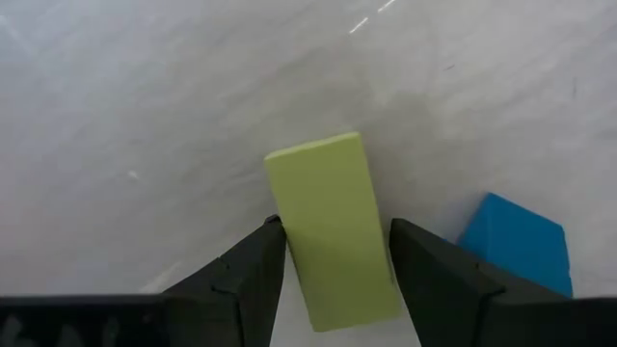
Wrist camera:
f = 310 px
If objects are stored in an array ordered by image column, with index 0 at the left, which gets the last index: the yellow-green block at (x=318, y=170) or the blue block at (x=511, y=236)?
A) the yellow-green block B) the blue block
B) the blue block
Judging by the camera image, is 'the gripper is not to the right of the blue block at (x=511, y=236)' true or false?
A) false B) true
B) true
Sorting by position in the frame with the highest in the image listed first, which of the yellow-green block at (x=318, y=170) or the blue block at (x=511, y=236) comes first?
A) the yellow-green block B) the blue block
A) the yellow-green block
